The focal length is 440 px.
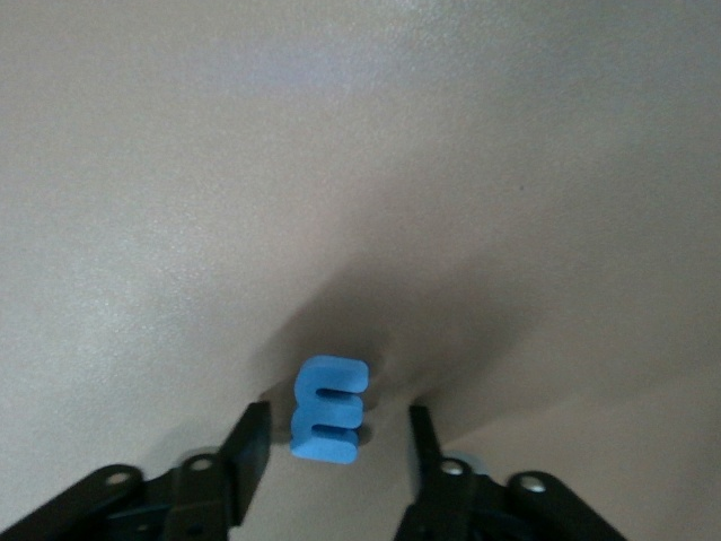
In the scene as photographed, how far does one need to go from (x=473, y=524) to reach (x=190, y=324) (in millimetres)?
105

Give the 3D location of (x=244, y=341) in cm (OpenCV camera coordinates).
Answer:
(-4.0, 2.4, 14.9)

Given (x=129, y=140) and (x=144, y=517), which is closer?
(x=144, y=517)

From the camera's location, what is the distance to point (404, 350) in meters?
0.147

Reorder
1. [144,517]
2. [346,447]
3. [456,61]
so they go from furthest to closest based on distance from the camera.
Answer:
1. [346,447]
2. [456,61]
3. [144,517]

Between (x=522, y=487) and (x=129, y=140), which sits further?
(x=129, y=140)

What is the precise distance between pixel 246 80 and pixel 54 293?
0.317ft

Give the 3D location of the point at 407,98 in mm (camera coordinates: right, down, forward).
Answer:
(14, -50, 128)

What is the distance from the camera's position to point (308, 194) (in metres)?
0.136

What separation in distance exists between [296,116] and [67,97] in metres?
0.070

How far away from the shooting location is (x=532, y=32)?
0.123 meters

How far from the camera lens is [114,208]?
0.140 m

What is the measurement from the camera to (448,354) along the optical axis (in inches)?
5.77

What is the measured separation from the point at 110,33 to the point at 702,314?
0.664 ft

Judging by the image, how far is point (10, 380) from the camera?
15.7 cm

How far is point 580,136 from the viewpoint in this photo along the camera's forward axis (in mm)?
128

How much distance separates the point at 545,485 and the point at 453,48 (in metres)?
0.119

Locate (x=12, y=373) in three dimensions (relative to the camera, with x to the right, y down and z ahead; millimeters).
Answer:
(-124, 37, 156)

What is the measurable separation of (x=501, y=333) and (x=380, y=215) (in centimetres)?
5.6

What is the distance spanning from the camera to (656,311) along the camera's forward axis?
14.0 centimetres

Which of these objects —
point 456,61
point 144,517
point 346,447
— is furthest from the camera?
point 346,447

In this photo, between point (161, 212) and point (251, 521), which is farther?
point (251, 521)

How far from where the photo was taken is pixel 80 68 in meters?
0.131
